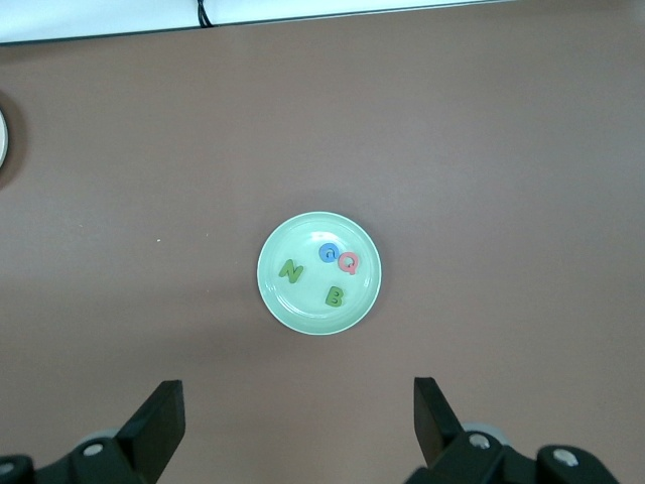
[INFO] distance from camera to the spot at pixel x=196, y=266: 648 millimeters
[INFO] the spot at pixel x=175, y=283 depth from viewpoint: 649 millimeters
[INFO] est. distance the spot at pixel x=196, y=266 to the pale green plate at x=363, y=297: 281 millimeters
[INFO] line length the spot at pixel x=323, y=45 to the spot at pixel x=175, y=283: 461 millimeters
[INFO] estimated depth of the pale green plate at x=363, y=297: 634 millimeters
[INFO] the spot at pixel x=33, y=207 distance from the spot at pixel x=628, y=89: 999 millimeters
